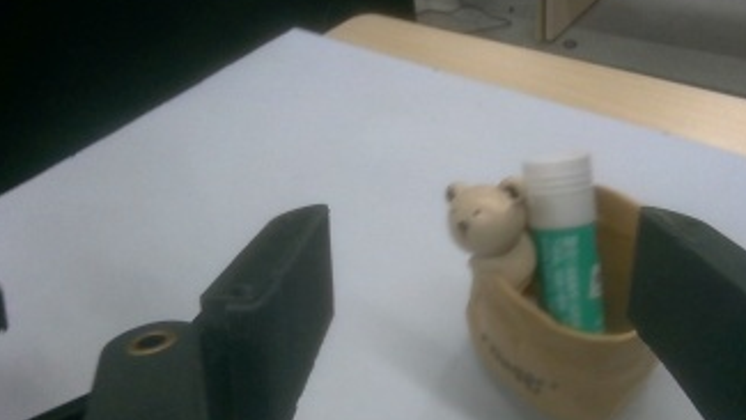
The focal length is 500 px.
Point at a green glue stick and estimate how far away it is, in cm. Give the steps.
Pixel: (563, 219)
Edges: (536, 248), (596, 241)
Span in pixels = sqrt((596 - 536)^2 + (248 - 241)^2) = 60 px
Actual span ≈ 2.2 cm
Distance from the camera = focal length * actual span / span in pixels = 500 * 2.2 / 60 = 18.3 cm
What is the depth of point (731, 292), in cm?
7.2
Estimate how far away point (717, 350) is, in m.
0.075
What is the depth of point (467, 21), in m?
1.947
